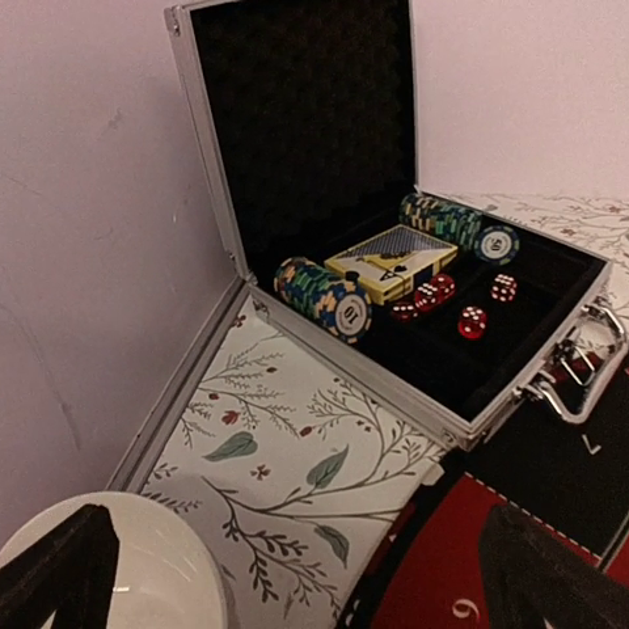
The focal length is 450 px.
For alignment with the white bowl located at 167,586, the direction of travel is left.
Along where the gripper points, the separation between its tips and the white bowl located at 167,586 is 3 cm.
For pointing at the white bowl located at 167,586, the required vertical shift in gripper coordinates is down.
